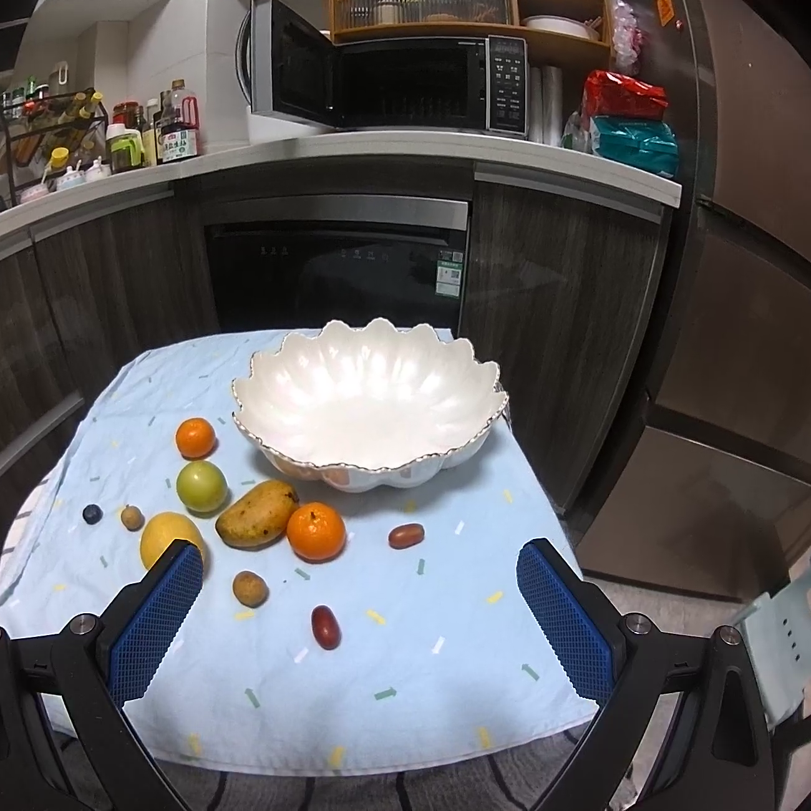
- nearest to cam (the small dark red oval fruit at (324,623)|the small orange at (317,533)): The small dark red oval fruit.
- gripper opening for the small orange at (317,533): 46 millimeters.
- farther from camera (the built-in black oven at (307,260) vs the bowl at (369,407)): The built-in black oven.
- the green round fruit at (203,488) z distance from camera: 320 millimeters.
